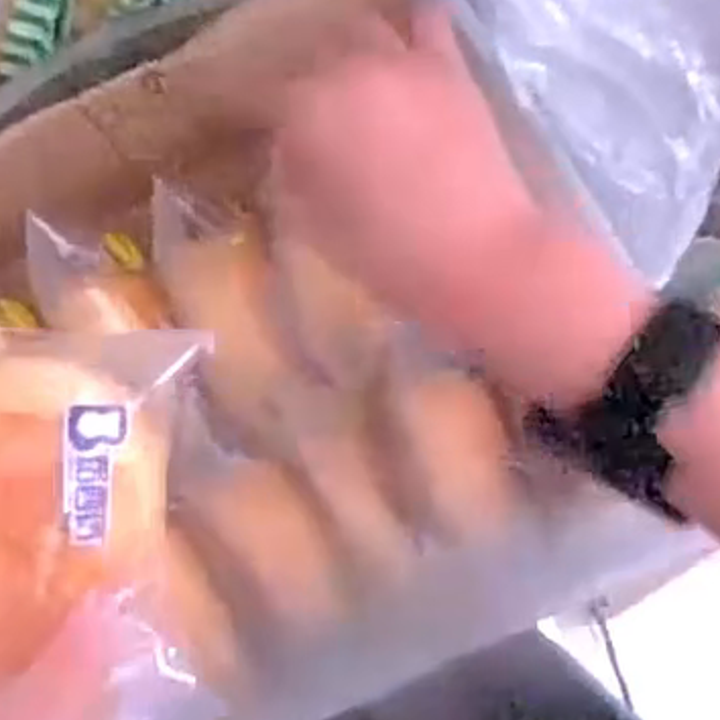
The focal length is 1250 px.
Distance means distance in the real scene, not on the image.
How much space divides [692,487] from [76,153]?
313 millimetres

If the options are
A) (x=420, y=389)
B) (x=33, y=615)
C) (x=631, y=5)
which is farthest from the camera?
(x=420, y=389)

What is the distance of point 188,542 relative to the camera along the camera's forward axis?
55.6cm

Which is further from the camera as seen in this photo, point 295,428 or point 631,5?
point 295,428

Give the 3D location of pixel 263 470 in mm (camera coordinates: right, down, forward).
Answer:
(-43, 49, 560)

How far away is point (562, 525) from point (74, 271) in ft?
0.811

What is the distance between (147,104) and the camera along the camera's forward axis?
55.1 centimetres

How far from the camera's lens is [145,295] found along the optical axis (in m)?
0.579

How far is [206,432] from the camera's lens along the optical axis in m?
0.550

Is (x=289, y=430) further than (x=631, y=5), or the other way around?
(x=289, y=430)

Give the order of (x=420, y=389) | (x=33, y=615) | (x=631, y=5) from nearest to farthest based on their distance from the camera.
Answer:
1. (x=33, y=615)
2. (x=631, y=5)
3. (x=420, y=389)

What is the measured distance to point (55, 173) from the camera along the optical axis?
0.550 metres

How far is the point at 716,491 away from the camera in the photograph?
1.217 ft

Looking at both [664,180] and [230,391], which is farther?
[230,391]

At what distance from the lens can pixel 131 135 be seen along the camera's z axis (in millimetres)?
553

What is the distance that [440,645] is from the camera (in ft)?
1.866

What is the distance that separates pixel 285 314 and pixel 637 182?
0.544 feet

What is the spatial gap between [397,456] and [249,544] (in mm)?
77

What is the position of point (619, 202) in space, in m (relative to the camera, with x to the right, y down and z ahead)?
(0.107, -0.065, 0.514)

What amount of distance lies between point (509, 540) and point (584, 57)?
21.2 centimetres

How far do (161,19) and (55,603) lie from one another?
32.0 cm

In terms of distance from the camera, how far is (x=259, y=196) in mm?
563

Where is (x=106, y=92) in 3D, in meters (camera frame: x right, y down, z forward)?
(-0.111, -0.117, 0.546)
